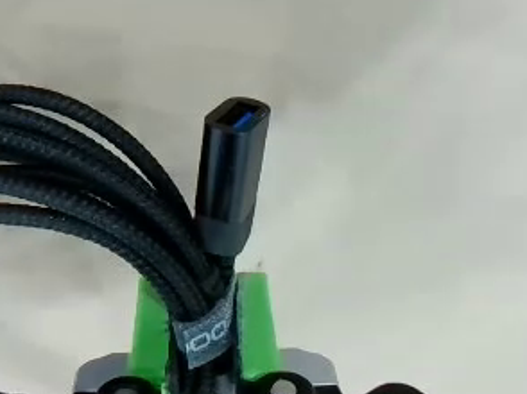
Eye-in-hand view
Input: What is the longest dimension of the plug located at column 232, row 176?
Options: 1.3 inches | 2.4 inches | 0.7 inches
Output: 1.3 inches
Input: What's the camera's distance to the plug located at column 232, row 176?
Options: 5.0 inches | 7.6 inches | 11.5 inches
Output: 5.0 inches
Input: Width of the plug located at column 232, row 176 please.
Output: 0.5 inches.
